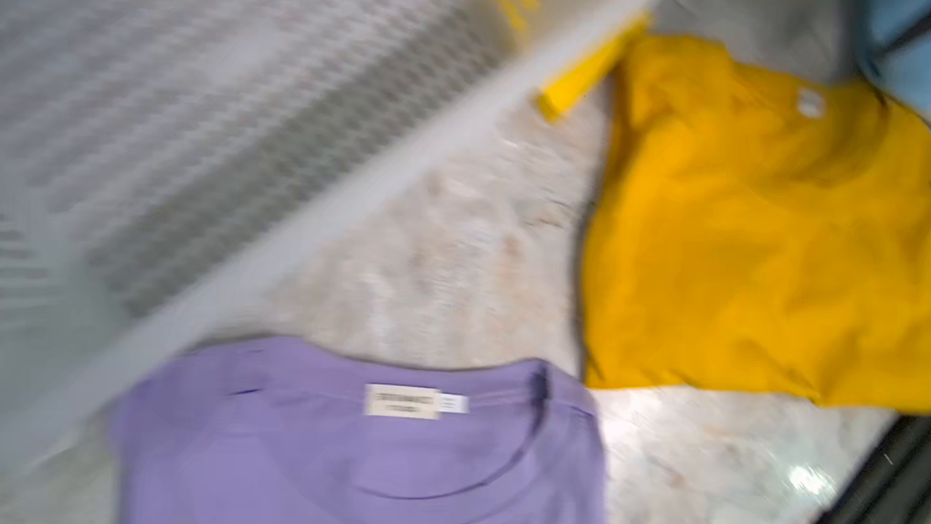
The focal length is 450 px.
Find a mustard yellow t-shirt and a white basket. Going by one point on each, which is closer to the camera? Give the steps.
Mustard yellow t-shirt: pixel (768, 263), depth ≈ 30.9 cm
White basket: pixel (128, 109), depth ≈ 24.6 cm
Compare the depths: 24.6 < 30.9
Answer: white basket
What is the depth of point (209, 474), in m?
0.247
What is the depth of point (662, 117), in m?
0.295
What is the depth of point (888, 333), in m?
0.324
